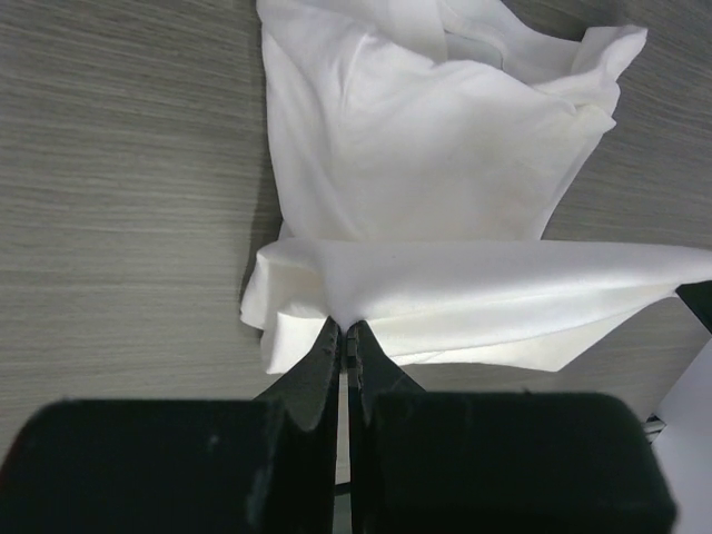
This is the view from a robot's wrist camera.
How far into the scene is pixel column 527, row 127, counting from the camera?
27.4 cm
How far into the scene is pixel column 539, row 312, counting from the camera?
19.0 cm
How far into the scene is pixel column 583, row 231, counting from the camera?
37.0 cm
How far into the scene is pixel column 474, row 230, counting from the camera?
30.2 cm
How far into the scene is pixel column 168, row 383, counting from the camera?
28.9 cm
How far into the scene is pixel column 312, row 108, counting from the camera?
22.1 cm
